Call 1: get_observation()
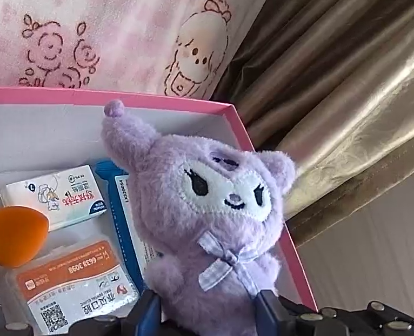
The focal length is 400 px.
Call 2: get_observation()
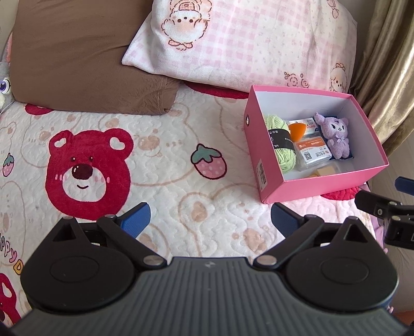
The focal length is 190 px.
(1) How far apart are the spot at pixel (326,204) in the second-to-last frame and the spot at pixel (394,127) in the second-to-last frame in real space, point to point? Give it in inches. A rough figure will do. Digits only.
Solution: 7
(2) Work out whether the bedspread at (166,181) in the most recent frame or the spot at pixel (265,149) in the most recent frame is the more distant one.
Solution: bedspread at (166,181) in the most recent frame
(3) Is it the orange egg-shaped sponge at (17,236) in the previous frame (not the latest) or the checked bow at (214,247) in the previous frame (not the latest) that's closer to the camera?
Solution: checked bow
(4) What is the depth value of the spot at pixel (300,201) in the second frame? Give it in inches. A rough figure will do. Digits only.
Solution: 14
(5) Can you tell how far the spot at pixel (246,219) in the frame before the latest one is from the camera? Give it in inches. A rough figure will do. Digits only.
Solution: 6
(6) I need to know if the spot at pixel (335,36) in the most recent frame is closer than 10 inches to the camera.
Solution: Nope
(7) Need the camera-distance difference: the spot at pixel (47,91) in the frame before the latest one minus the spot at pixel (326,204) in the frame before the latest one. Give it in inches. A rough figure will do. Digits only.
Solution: -14
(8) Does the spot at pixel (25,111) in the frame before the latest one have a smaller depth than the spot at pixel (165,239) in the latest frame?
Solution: Yep
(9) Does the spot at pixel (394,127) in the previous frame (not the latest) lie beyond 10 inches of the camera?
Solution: Yep
